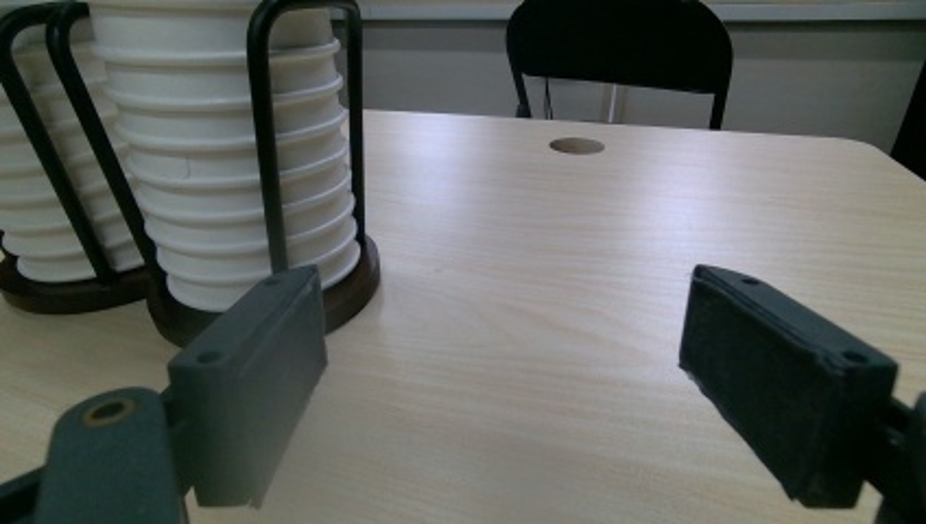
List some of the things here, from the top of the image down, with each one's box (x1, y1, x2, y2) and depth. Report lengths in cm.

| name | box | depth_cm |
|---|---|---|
| stack of white cups | [90, 0, 360, 312] | 15.2 |
| black folding chair | [507, 0, 734, 129] | 82.2 |
| stack of white cups | [0, 22, 142, 284] | 20.9 |

